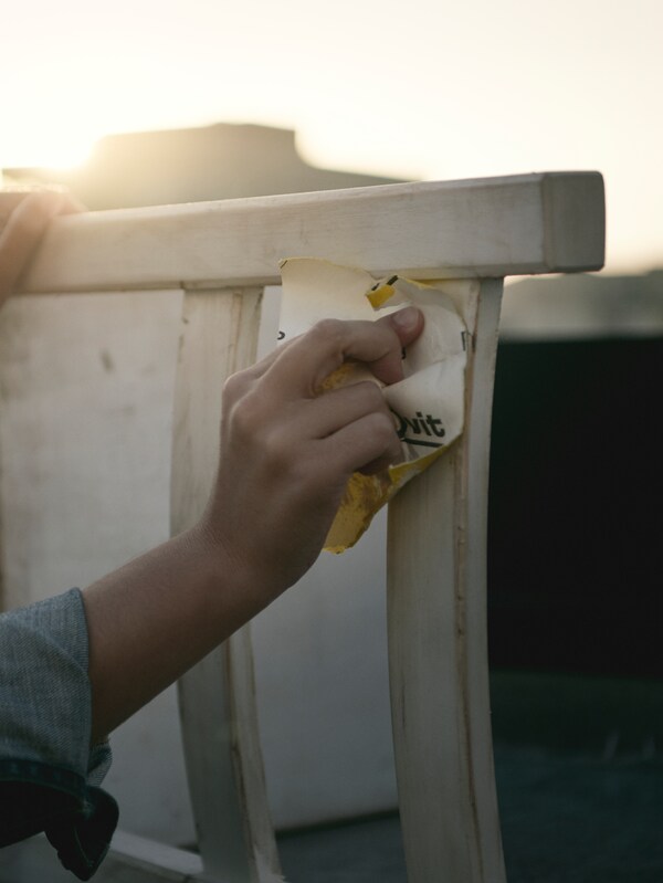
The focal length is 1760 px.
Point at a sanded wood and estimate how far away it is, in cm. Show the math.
Location: (338, 234)
Opposite edges: (38, 256), (603, 217)
Size in pixels = sqrt((603 - 38)^2 + (256 - 217)^2) = 566 px
True size: about 31.1 cm
Distance = focal length * true size / size in pixels = 1760 * 31.1 / 566 = 96.7 cm
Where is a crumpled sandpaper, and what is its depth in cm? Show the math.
Location: (408, 397)
Opposite edges: (364, 271), (408, 481)
Size in pixels = sqrt((408 - 364)^2 + (481 - 271)^2) = 215 px
True size: about 11.5 cm
Distance = focal length * true size / size in pixels = 1760 * 11.5 / 215 = 94.1 cm
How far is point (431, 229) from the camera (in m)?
0.925
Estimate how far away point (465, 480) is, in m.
0.935
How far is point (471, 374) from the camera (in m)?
0.922
